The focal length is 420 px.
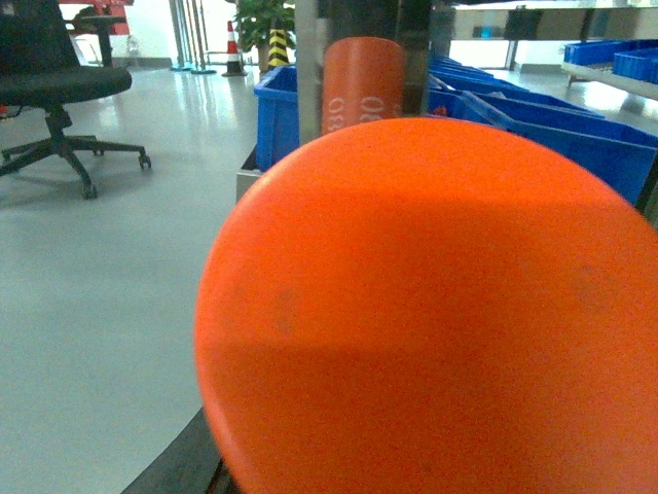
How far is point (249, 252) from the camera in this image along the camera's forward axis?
62 millimetres

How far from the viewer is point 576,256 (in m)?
0.060

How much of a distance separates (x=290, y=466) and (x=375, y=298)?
0.025 meters

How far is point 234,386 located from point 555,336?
45mm

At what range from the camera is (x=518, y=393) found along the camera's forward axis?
0.180 feet

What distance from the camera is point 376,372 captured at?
0.184 feet

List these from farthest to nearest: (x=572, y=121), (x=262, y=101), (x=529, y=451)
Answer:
(x=572, y=121)
(x=262, y=101)
(x=529, y=451)

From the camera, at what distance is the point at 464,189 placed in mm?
64

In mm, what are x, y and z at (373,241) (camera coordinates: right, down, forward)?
(5, -2, 61)

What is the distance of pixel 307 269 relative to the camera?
60 mm

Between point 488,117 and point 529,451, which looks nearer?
point 529,451

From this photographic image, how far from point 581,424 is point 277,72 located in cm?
96.5

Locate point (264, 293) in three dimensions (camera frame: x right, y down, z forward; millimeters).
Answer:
(-10, 5, 60)

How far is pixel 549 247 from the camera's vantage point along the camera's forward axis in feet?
0.198

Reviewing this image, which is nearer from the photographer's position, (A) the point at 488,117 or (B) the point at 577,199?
(B) the point at 577,199

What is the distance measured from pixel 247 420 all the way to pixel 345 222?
31mm

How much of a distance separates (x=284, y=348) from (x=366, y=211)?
0.077ft

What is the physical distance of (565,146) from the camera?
0.815 m

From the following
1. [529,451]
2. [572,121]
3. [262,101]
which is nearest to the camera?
[529,451]

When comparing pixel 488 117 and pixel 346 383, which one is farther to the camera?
pixel 488 117

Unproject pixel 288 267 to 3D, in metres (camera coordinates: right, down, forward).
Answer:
(-0.007, 0.001, 0.061)

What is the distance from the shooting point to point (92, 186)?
163.0 centimetres

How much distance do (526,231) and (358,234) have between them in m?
0.025
